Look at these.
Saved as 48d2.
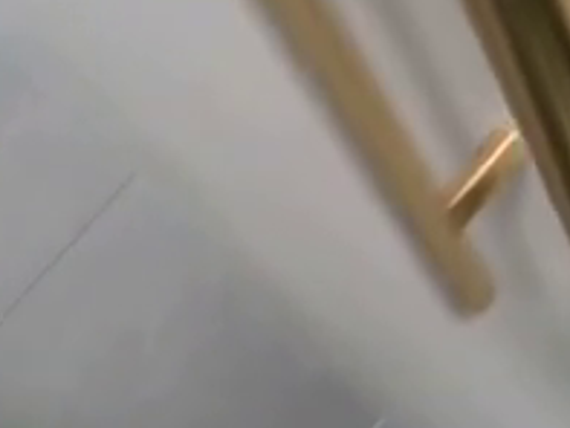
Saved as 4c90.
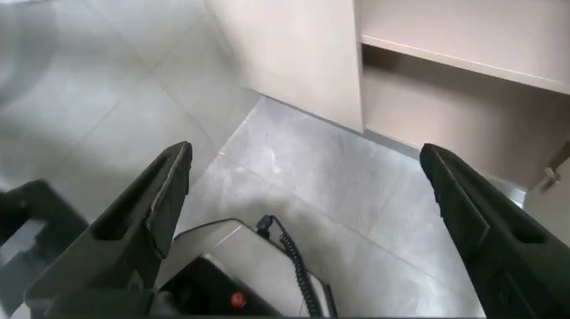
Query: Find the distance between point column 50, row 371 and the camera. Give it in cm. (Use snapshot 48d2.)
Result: ~62.1 cm
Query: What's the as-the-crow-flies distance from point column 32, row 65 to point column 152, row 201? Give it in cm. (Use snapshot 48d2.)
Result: ~12.0 cm
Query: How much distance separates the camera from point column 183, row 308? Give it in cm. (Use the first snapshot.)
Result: ~66.9 cm
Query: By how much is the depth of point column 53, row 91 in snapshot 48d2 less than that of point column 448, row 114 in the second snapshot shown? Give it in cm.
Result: 17.4 cm
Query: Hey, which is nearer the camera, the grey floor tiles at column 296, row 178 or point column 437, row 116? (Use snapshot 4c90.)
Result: point column 437, row 116
